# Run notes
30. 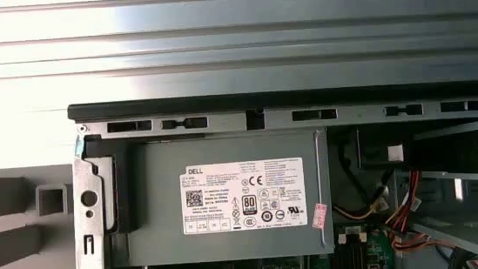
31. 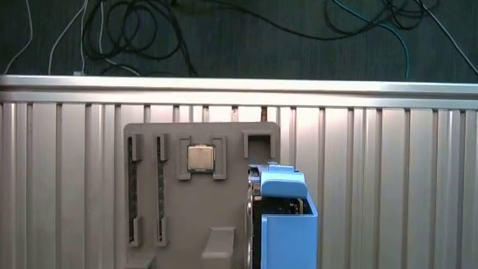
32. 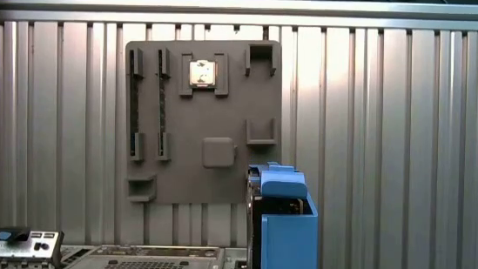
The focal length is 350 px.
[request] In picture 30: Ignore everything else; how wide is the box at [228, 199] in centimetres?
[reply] 8 cm.
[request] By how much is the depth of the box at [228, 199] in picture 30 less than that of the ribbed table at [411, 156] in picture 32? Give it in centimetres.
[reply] 26 cm.
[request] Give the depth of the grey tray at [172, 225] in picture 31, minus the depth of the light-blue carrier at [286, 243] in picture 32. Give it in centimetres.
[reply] 35 cm.
